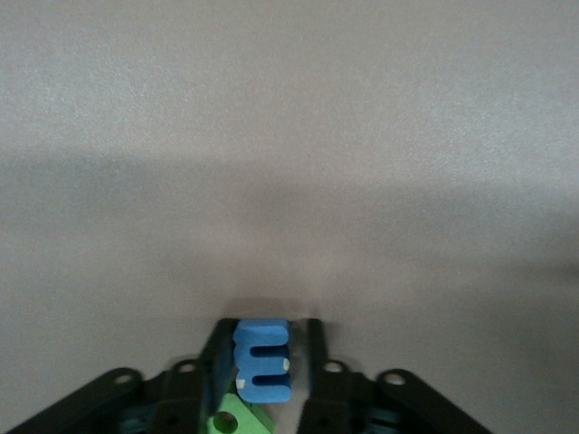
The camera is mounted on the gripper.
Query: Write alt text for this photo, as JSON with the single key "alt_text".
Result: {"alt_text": "A black robot gripper with a blue slotted piece and a green piece with a hole between its fingers, against a plain grey surface."}
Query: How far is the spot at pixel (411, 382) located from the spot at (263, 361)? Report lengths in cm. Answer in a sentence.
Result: The distance is about 6.3 cm.
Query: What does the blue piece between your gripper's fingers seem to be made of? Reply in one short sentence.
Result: It looks like it's made of plastic or foam.
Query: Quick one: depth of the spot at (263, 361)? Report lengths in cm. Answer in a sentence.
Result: The spot at (263, 361) sits about 14.6 cm away.
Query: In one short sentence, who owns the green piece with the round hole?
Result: I can't tell who owns it from the photo.
